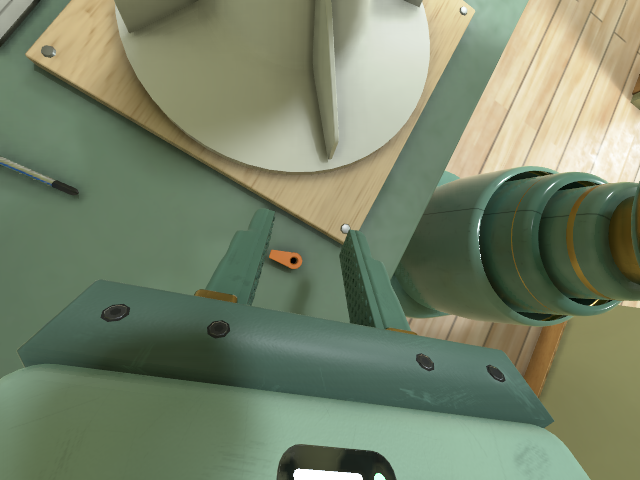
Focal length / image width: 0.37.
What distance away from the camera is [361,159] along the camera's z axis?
231mm

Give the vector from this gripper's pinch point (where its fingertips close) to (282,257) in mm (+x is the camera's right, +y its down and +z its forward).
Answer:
(-25, 18, 61)

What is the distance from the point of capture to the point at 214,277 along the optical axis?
87mm

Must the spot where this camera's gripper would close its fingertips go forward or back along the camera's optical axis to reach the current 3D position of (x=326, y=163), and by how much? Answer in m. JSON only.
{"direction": "forward", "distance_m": 0.066}

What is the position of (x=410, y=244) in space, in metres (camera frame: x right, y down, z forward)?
(0.220, 0.011, 0.618)

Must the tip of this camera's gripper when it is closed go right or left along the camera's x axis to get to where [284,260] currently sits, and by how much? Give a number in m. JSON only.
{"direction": "left", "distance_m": 0.023}

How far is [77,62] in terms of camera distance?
196 mm

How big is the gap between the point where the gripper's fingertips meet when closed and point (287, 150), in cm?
9.1

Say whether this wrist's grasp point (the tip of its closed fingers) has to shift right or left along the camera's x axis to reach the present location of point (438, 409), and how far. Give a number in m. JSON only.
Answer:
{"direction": "right", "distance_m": 0.032}

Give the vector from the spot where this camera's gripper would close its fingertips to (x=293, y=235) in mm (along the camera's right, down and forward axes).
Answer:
(-17, -1, 78)

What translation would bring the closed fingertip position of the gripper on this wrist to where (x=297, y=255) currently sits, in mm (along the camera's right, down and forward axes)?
(-12, 17, 64)

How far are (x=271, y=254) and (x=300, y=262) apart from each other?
0.025m

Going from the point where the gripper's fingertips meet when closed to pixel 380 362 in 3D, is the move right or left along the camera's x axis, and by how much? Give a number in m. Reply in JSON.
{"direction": "right", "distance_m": 0.021}

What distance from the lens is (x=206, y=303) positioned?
6.1cm

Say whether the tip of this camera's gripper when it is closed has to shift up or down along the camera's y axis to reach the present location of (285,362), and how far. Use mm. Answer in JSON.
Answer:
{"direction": "down", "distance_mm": 29}

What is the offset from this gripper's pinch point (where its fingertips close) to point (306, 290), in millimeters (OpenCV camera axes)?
(-6, 49, 77)

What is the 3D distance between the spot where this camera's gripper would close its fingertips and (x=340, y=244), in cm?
9.0

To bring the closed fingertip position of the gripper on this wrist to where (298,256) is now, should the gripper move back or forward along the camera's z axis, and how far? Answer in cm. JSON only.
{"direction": "forward", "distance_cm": 6.4}
